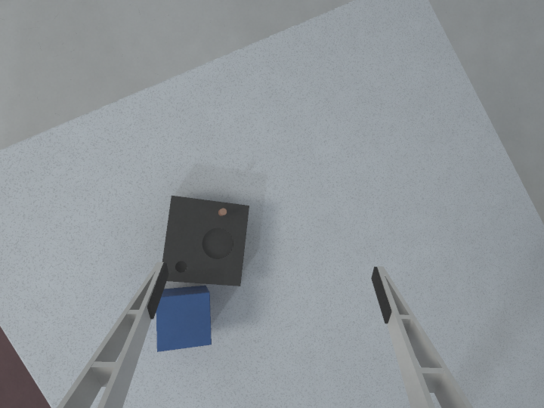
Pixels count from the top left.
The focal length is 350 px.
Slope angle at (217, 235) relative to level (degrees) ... 0
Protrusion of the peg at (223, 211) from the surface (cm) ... 2
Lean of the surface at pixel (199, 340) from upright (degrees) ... 90
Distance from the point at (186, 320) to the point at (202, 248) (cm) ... 8
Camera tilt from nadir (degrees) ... 16
